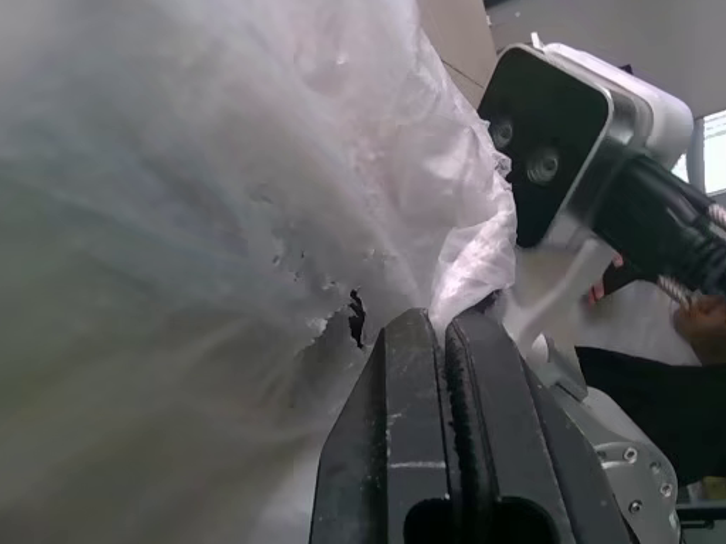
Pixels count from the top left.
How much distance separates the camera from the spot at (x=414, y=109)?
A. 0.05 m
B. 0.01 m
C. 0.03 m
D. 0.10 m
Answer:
D. 0.10 m
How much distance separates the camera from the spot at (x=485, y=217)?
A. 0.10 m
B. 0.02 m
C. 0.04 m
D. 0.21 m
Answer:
A. 0.10 m
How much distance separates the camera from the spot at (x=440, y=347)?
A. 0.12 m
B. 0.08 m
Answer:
B. 0.08 m
